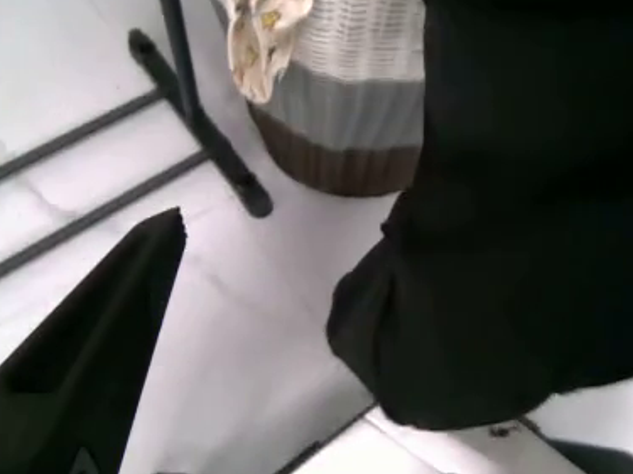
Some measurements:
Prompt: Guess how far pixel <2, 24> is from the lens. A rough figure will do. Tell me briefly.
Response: Estimated at 0.98 m.

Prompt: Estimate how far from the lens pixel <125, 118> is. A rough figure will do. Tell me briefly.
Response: Looks like 0.92 m.

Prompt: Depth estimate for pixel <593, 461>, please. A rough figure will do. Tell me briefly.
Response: 0.54 m, roughly.

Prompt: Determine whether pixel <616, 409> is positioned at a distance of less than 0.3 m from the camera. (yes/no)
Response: No.

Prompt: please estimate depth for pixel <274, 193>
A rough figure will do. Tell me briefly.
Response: Depth: 0.89 m.

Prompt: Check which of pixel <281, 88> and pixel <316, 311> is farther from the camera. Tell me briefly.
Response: Looks like pixel <316, 311>.

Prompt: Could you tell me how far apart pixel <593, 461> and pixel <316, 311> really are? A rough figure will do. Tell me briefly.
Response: Roughly 0.41 m.

